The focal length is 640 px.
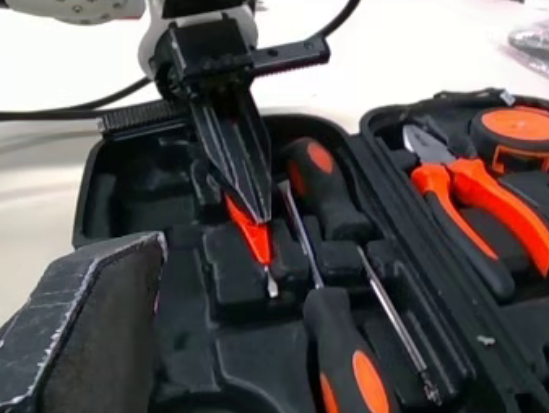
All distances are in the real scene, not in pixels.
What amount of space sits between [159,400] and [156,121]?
0.580 ft

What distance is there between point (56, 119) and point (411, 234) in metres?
0.247

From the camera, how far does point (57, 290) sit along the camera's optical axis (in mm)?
72

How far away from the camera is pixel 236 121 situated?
0.306 metres

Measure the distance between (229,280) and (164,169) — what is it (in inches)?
4.37

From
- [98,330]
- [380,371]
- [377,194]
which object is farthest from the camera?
[377,194]

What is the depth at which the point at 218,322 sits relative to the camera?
0.854 feet

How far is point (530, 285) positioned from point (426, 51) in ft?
1.077

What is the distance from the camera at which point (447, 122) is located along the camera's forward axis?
0.381m

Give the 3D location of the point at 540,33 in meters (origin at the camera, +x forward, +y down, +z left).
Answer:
(0.524, -0.144, -0.221)

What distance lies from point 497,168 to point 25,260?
24.8cm

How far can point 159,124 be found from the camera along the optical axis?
356 millimetres

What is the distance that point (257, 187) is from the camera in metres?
0.295

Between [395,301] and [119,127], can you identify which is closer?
[395,301]

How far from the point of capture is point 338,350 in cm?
23.0

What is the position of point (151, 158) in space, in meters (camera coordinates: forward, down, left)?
(0.356, -0.026, 0.066)

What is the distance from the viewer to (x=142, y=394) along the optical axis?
8.7 centimetres

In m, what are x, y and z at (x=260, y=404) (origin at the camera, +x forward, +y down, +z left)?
(0.217, 0.067, 0.005)

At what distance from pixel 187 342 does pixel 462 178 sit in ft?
0.549

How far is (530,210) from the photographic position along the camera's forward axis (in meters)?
0.298

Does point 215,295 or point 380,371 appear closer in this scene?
point 380,371

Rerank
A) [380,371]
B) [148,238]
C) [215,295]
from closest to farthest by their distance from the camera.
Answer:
[148,238] < [380,371] < [215,295]

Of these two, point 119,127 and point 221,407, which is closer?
point 221,407
